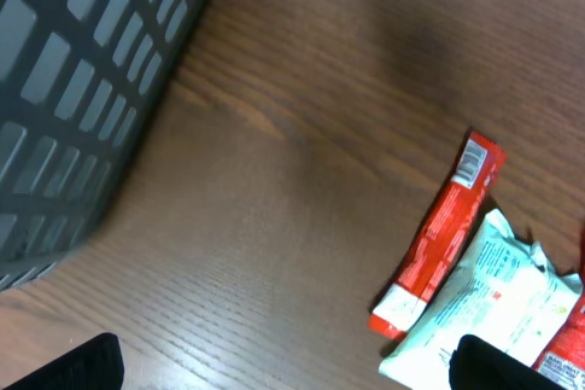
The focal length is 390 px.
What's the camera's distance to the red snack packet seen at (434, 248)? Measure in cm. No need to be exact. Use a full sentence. The camera sees the red snack packet seen at (434, 248) at a depth of 27 cm.
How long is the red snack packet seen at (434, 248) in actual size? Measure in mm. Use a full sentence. Judging from the image, the red snack packet seen at (434, 248) is about 155 mm long.
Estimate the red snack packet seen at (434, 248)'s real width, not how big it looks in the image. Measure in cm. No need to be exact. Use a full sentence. The breadth of the red snack packet seen at (434, 248) is about 3 cm.
